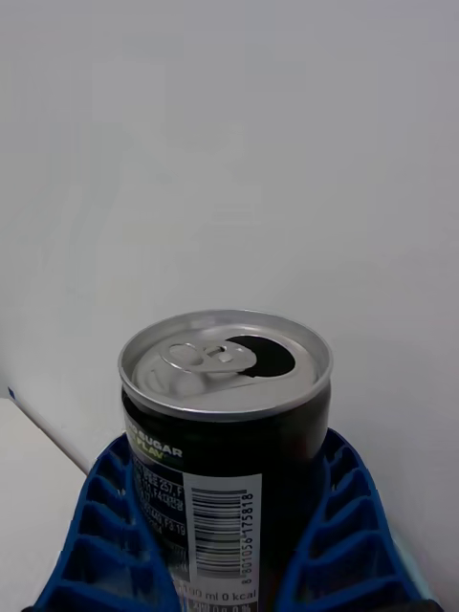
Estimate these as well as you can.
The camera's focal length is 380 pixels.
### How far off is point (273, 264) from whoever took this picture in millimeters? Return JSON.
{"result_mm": 221}

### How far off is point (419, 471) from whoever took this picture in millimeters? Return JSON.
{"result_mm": 196}

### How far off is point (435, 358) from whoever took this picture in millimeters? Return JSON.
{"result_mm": 175}

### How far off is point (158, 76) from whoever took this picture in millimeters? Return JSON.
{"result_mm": 238}

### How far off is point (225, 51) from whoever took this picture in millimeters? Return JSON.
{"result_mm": 202}

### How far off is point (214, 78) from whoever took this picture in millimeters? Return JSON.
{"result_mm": 211}

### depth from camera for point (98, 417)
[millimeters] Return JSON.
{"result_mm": 449}

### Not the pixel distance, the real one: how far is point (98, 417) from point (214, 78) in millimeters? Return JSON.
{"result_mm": 381}

